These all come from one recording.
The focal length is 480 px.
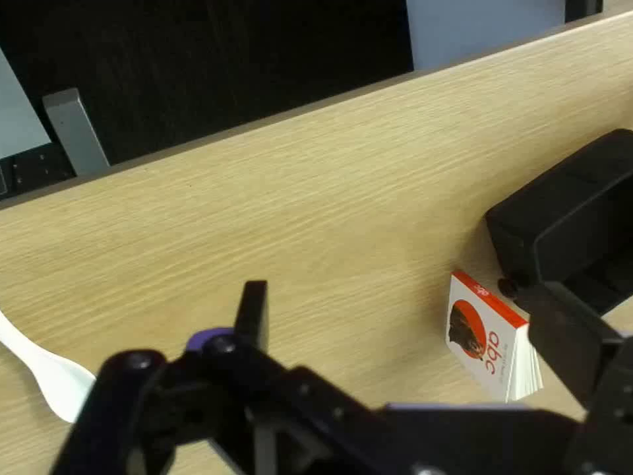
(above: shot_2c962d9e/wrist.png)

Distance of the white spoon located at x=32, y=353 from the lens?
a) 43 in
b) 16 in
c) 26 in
b
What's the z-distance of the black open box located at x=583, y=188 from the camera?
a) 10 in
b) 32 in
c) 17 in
c
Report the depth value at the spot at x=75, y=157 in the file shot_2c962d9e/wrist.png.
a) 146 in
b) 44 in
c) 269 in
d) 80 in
b
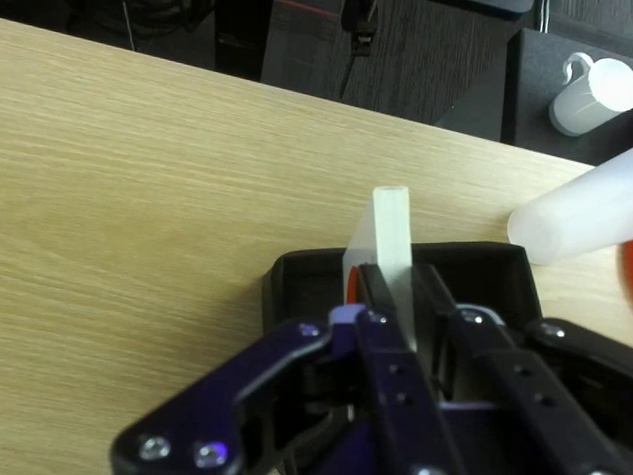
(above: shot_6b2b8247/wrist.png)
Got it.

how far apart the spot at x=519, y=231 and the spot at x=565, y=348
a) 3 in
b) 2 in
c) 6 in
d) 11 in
d
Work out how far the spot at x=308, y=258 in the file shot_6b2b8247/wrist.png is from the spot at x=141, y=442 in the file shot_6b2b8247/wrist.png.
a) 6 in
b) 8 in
b
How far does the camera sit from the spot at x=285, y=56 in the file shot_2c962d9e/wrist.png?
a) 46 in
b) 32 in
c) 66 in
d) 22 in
a
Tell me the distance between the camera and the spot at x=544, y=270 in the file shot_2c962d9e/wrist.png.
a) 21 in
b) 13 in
a
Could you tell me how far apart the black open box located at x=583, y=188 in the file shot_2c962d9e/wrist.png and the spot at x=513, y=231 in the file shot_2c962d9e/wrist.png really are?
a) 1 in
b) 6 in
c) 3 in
c
